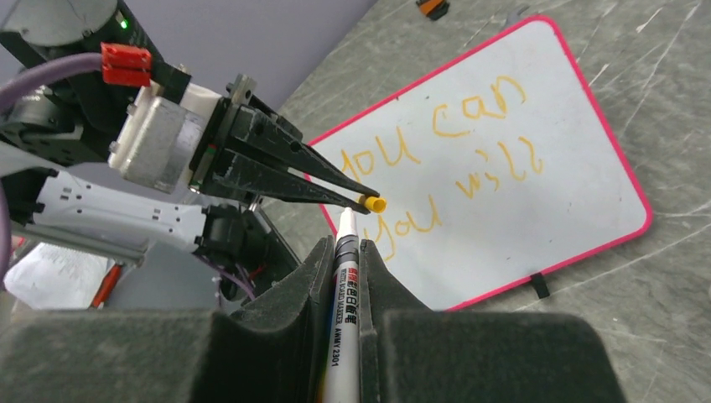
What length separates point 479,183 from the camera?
0.443 m

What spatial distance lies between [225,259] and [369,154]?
0.291m

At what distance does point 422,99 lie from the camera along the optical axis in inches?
17.58

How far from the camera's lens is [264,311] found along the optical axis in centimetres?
7.5

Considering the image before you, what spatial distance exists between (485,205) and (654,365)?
0.781ft

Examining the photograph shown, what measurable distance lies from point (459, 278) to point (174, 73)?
391 millimetres

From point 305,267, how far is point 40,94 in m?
0.276

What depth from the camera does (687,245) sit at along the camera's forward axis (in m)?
0.405

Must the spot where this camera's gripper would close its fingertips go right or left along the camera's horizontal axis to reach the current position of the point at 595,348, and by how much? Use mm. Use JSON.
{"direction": "right", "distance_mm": 27}

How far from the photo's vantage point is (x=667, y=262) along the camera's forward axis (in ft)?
1.333

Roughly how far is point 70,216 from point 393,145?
1.382 ft

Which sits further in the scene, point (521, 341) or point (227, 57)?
point (227, 57)

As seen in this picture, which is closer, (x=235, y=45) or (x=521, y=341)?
(x=521, y=341)

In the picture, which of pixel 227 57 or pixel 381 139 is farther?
pixel 227 57

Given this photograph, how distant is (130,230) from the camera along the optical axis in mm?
499

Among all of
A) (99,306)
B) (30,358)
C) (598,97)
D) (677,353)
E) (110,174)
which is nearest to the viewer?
(30,358)

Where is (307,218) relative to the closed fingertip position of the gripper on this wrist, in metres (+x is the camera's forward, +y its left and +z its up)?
(0.517, 0.094, -0.016)

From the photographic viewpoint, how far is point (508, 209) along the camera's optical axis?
1.438 ft

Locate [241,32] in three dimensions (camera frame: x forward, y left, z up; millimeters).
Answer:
(718, 240, 332)

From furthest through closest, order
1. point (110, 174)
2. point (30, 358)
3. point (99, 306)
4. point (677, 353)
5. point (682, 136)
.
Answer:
point (99, 306) → point (110, 174) → point (682, 136) → point (677, 353) → point (30, 358)

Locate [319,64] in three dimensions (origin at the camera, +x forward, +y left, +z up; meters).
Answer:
(0.873, 0.103, 0.325)

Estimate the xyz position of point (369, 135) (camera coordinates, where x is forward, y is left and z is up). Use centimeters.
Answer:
(46.5, -0.9, 8.2)

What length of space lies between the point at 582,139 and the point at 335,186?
292mm

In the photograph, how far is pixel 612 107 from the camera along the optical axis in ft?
1.637

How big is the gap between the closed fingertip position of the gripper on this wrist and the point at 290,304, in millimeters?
70

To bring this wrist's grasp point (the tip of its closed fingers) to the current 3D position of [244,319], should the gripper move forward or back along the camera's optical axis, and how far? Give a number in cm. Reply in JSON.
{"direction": "back", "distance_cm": 7.8}

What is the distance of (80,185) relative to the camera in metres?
0.468
